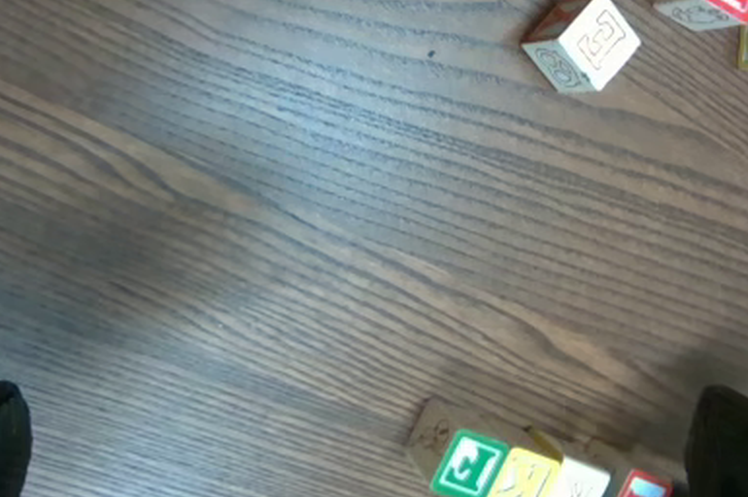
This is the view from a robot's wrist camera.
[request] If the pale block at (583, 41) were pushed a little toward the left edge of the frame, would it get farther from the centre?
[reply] No.
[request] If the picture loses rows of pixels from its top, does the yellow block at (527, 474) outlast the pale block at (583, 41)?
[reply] Yes.
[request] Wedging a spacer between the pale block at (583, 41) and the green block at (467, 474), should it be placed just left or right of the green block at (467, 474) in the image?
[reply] Right.
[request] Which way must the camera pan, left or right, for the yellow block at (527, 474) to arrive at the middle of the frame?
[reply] Right.
